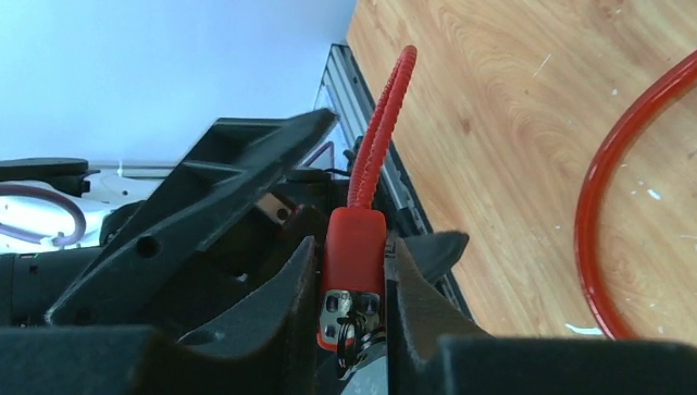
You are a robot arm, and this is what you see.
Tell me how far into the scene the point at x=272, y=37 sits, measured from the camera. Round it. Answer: 74 centimetres
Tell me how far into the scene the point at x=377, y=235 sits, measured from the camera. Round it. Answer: 13 centimetres
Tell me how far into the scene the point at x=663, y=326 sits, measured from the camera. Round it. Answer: 26 centimetres
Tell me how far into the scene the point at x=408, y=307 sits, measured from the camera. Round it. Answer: 9 centimetres
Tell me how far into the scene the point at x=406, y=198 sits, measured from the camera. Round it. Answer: 55 centimetres
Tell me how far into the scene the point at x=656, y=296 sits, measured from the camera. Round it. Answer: 27 centimetres
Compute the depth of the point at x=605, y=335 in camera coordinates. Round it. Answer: 29 centimetres
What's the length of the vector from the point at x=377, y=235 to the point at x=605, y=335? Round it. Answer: 23 centimetres
